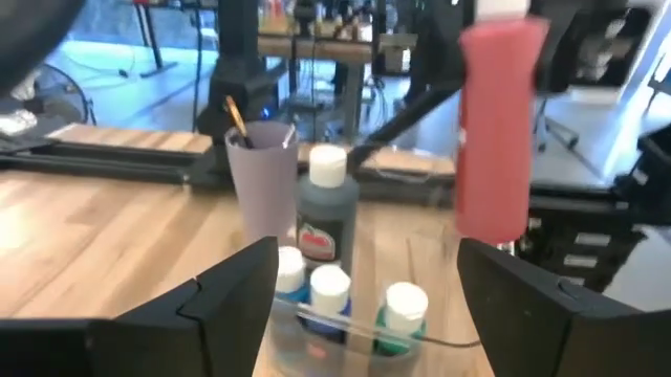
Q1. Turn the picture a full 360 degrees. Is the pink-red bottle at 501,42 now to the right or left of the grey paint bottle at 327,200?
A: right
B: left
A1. A

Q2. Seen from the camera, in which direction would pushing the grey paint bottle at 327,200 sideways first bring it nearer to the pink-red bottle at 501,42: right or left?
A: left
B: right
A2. B

